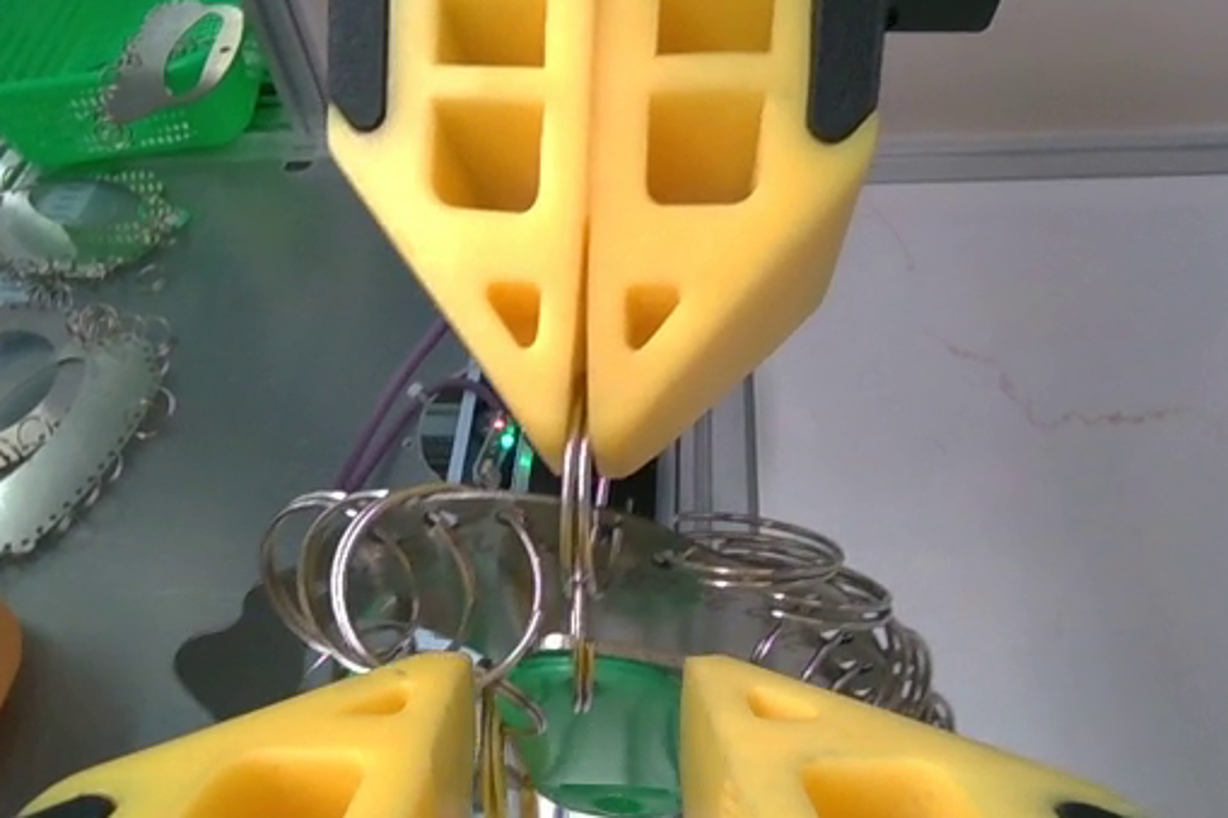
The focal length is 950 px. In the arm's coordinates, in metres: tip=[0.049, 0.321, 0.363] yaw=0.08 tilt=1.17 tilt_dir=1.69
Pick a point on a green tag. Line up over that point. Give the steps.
Green tag: pixel (616, 737)
Going straight down, the gripper lands at: (591, 754)
Gap right in the picture ≈ 0.003 m
Gap up in the picture ≈ 0.002 m
Picture right, in the arm's axes = (cos(yaw), sin(yaw)) = (cos(0.08), sin(0.08)) = (0.997, 0.080)
Picture up, in the arm's axes = (-sin(yaw), cos(yaw)) = (-0.080, 0.997)
Move = gap right * picture right + gap up * picture up = 0.003 * (0.997, 0.080) + 0.002 * (-0.080, 0.997) = (0.003, 0.002) m
New position = tip + move = (0.049, 0.321) + (0.003, 0.002) = (0.052, 0.323) m
Distance to move = sqrt(0.003^2 + 0.002^2) = 0.004 m
Already lined up (within 0.02 m)? 0.004 < 0.02, so yes
